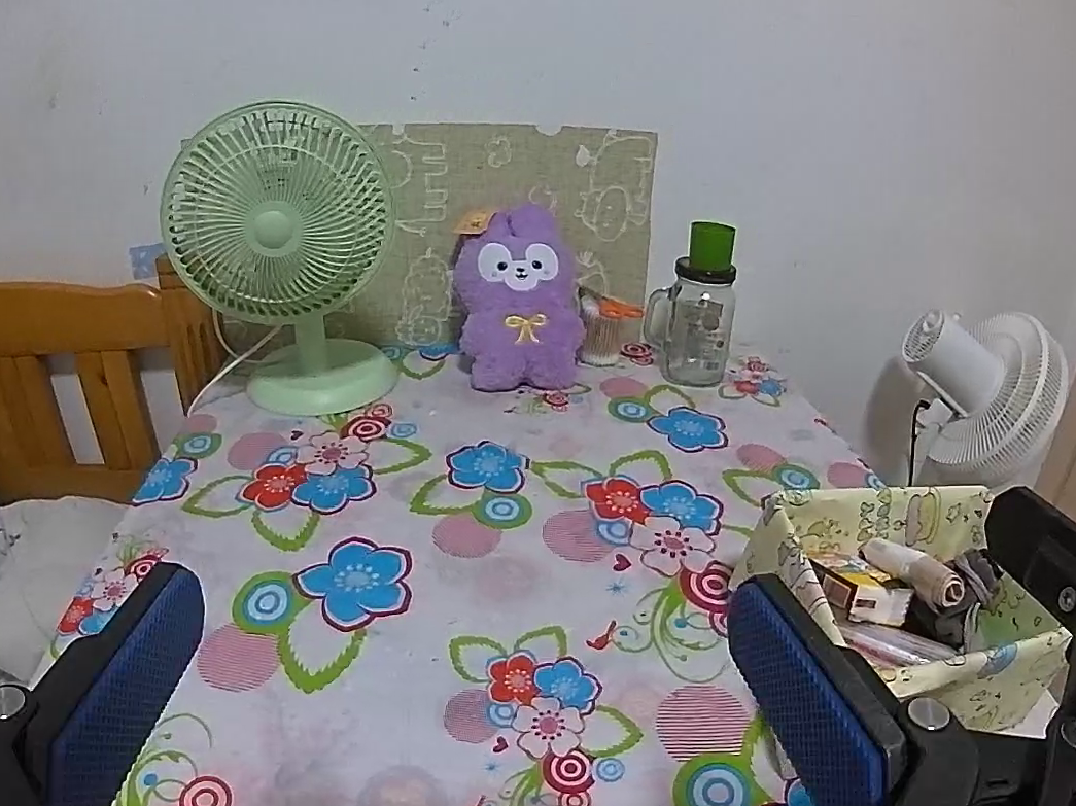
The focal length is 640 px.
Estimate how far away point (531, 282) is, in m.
0.692
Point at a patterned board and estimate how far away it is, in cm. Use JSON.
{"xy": [518, 184], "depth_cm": 74.6}
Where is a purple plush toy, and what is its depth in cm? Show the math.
Location: (520, 310)
Edges: (463, 304), (575, 293)
Size in pixels = √((575 - 463)² + (304 - 293)²) = 113 px
True size ≈ 12.7 cm
Distance = focal length · true size / size in pixels = 640 · 12.7 / 113 = 71.9 cm
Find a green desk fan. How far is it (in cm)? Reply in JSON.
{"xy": [281, 246], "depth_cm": 53.3}
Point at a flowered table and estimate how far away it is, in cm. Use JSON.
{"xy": [456, 596], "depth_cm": 42.1}
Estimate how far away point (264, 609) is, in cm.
40.5
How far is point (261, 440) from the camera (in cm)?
61.2
